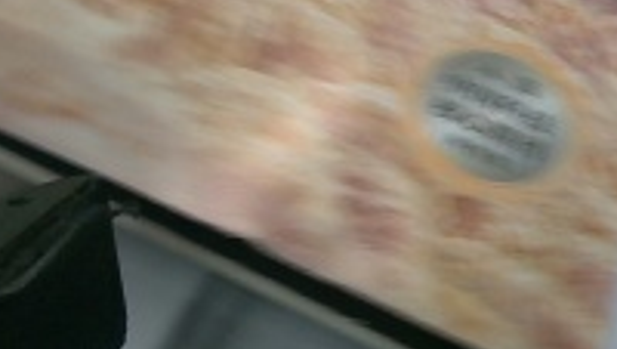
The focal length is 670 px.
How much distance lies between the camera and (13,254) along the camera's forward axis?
0.239 feet

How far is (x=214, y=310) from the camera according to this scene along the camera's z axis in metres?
0.12

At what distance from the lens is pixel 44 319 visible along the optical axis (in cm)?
7.4

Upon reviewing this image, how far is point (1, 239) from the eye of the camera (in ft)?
0.24

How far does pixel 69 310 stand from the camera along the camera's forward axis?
78 mm

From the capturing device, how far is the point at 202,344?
0.381 ft

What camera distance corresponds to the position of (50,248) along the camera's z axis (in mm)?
76

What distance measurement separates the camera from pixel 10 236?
2.90 inches

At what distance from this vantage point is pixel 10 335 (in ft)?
0.23
